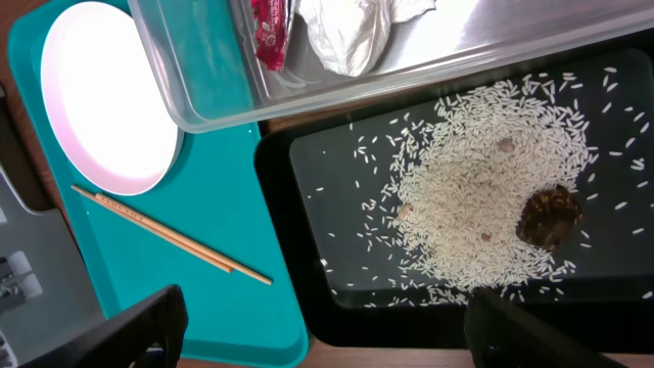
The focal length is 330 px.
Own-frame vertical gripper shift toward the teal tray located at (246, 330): Down
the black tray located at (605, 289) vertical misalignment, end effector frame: Down: 9.2 centimetres
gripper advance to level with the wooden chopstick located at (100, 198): 27.5 centimetres
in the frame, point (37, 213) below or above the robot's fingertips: Above
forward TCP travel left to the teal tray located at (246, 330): 19.5 centimetres
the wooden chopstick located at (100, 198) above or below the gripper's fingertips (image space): Above
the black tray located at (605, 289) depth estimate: 22.9 centimetres
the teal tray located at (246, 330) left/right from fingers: Left: 8.8 centimetres
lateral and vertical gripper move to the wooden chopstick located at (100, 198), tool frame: Left: 26.8 centimetres, then down: 10.9 centimetres
